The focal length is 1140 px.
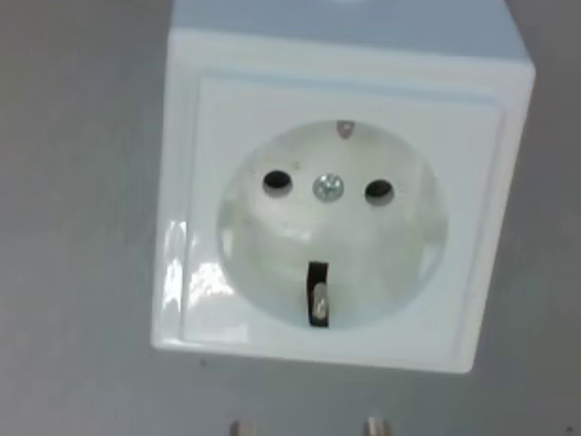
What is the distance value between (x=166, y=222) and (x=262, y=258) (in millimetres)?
22

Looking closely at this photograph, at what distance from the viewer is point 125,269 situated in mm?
254

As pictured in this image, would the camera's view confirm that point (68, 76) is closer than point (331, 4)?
No

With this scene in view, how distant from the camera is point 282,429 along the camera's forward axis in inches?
10.74

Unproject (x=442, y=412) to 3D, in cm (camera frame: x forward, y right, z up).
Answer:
(27.1, 3.7, -4.7)

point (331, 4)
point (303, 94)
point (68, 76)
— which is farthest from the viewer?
point (68, 76)

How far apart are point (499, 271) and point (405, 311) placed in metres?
0.060

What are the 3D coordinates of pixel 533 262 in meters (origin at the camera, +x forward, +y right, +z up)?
(0.255, 0.054, -0.010)

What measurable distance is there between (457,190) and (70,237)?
0.320ft

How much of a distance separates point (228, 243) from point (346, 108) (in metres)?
0.032

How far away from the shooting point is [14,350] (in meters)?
0.262

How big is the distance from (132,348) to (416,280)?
0.087 meters

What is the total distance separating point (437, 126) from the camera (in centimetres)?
18.6

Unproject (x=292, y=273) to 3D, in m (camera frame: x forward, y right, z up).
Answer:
(0.214, 0.000, -0.010)

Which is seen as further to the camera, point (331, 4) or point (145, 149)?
point (145, 149)

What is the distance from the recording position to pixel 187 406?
0.270 m

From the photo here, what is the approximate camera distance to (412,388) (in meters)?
0.268

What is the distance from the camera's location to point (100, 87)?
0.237m

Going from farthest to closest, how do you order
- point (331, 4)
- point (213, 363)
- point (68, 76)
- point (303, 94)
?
point (213, 363) → point (68, 76) → point (331, 4) → point (303, 94)

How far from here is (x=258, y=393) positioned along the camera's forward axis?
26.8cm

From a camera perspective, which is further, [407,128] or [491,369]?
[491,369]

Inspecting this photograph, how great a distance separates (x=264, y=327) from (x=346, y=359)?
0.058ft

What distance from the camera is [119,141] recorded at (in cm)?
24.2
